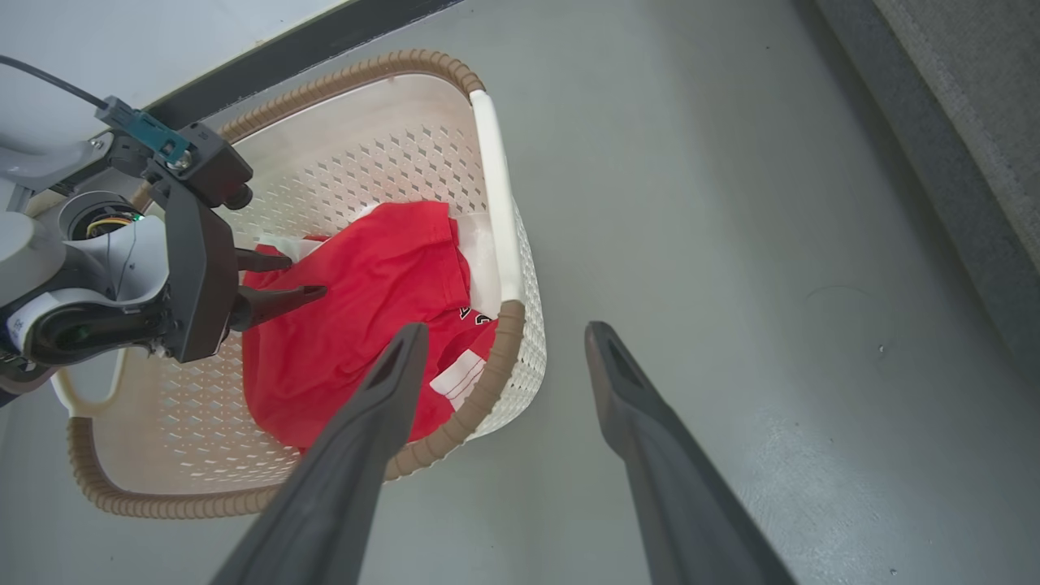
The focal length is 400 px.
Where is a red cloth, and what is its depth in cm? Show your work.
Position in the image: (392, 269)
Edges: (243, 385), (468, 293)
Span in pixels = sqrt((468 - 243)^2 + (385 - 293)^2) = 243 px
Real span ≈ 20.5 cm
Distance from the camera = focal length * real span / span in pixels = 400 * 20.5 / 243 = 33.7 cm
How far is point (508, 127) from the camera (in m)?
0.384
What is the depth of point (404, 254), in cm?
31.0
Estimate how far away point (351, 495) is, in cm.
6.9
